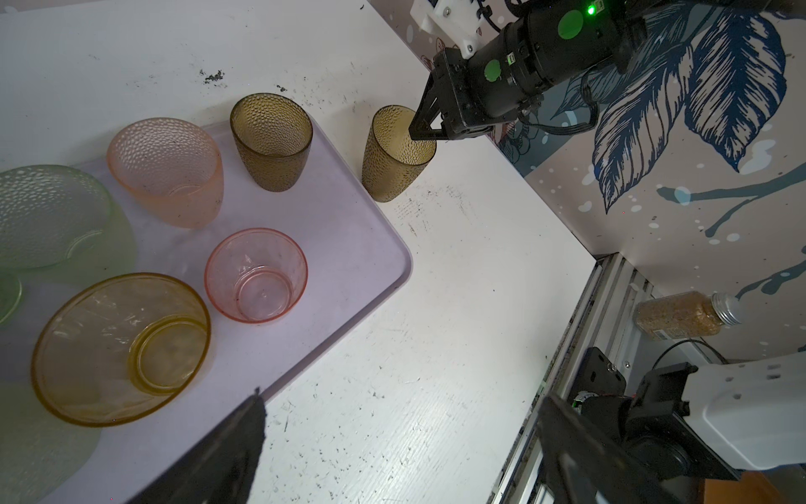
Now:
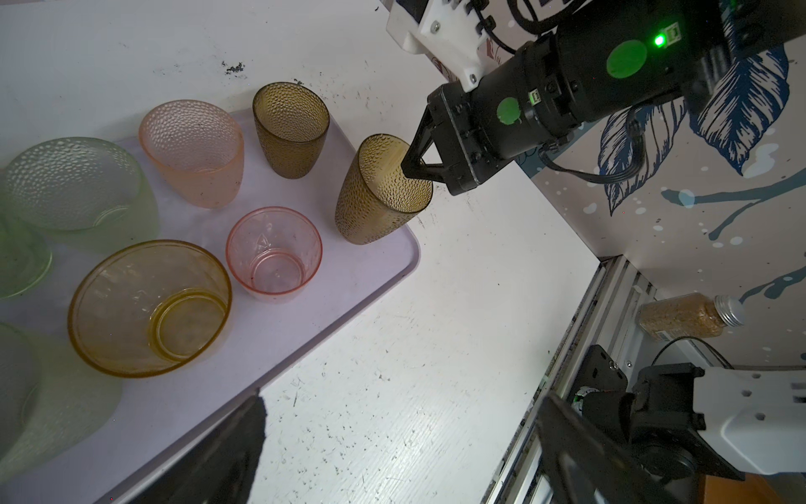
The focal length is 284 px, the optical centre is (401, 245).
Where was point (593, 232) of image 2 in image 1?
[588, 230]
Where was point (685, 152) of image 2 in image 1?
[681, 149]
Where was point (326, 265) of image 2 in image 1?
[314, 283]
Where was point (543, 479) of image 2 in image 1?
[543, 488]
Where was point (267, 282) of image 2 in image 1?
[253, 304]
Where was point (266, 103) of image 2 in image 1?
[246, 115]
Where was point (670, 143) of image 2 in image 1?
[665, 140]
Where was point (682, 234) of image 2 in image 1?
[678, 231]
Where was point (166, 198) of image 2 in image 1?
[143, 219]
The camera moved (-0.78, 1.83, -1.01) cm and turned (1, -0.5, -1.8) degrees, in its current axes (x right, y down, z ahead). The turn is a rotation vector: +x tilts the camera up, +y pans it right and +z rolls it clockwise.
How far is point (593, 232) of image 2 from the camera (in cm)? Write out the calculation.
Match in image 1: (588, 230)
Lens distortion: small
Corrected for the turn = (588, 230) rotated by (-1, 0.5, 1.8) degrees = (592, 241)
Shift in y = 241 - 232 = 9 px, too small to triangulate
Estimated depth ≈ 56.8 cm
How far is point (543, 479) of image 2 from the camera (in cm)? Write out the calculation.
Match in image 1: (543, 488)
Lens distortion: small, but non-square pixels can throw off triangulation
Estimated depth ≈ 33.2 cm
